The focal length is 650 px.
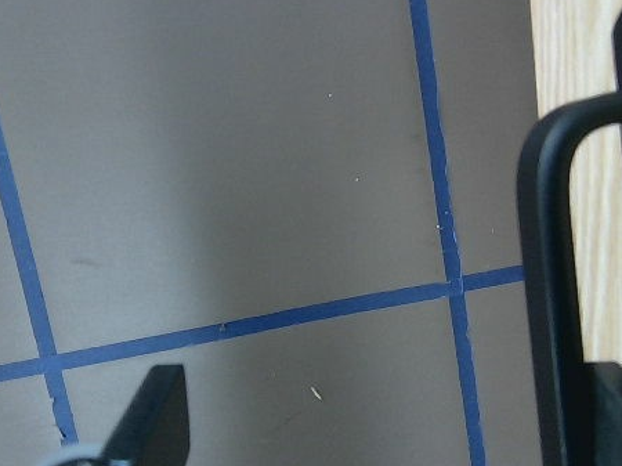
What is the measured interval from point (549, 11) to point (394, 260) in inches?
6.97

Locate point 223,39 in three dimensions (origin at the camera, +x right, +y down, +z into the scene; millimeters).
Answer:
(-47, -104, 347)

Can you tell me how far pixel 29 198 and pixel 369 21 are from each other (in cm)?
20.8

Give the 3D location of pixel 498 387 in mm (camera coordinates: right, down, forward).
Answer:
(114, 94, 391)

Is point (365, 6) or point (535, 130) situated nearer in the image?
point (535, 130)

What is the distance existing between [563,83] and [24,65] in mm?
270

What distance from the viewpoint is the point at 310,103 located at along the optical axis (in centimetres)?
35.5

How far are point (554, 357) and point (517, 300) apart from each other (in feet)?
0.848

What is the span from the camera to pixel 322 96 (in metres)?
0.355

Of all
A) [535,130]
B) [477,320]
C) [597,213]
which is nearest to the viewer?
[535,130]

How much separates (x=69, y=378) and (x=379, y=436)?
18.4cm

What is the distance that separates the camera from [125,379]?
1.240 feet

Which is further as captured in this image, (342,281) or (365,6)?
(342,281)

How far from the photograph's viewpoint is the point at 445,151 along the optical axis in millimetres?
363

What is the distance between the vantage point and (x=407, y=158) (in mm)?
363

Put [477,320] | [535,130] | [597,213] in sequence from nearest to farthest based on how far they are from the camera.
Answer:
[535,130]
[597,213]
[477,320]

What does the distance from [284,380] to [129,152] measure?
6.19 inches

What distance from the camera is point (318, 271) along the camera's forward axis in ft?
1.221

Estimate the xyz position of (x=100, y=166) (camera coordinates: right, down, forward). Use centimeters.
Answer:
(-11.4, -3.6, 35.6)

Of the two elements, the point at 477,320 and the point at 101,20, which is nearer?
the point at 101,20

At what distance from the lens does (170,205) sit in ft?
1.185

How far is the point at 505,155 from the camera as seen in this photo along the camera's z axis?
0.365 meters

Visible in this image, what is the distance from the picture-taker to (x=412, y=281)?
0.376 meters
